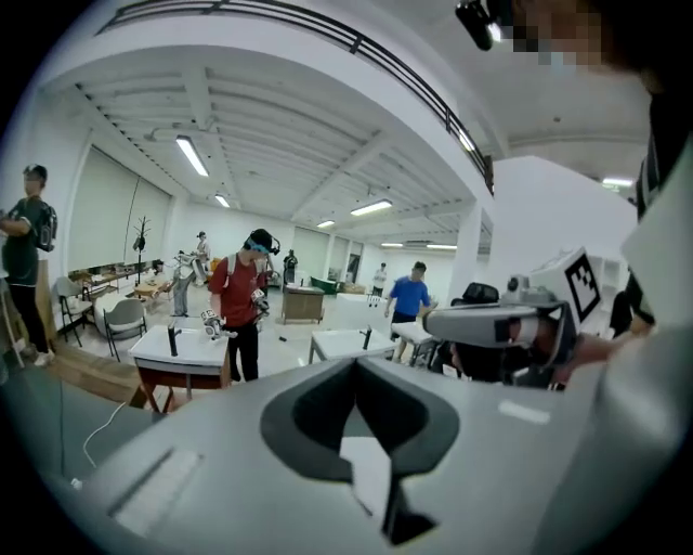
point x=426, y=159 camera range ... 55.9 in
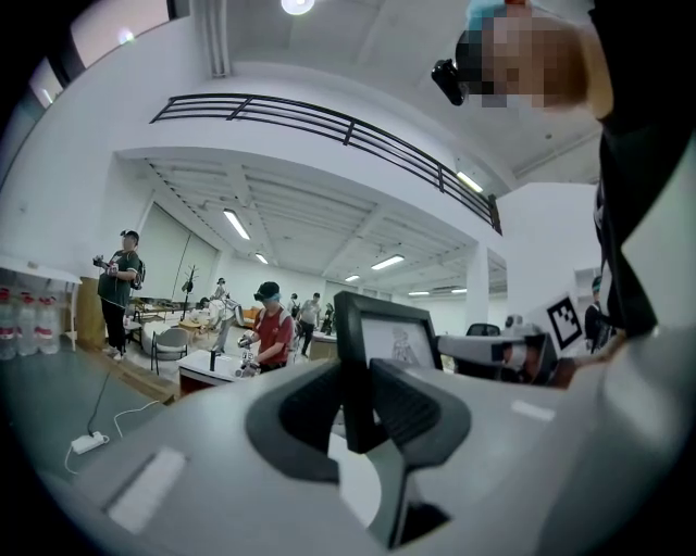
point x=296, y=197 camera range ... 87.7 in
